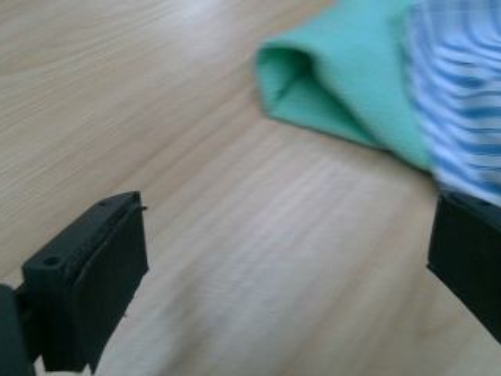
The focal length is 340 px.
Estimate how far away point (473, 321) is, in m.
0.13
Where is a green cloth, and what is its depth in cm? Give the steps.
Position in the image: (329, 66)
Endpoints: (261, 95), (406, 82)
Size in pixels = sqrt((406 - 261)^2 + (95 - 82)^2) = 146 px
Actual size: about 7.0 cm
Depth = focal length * actual size / size in pixels = 340 * 7.0 / 146 = 16.3 cm
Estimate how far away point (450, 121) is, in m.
0.16
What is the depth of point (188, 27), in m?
0.20
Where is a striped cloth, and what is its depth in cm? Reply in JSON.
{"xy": [495, 54], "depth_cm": 17.7}
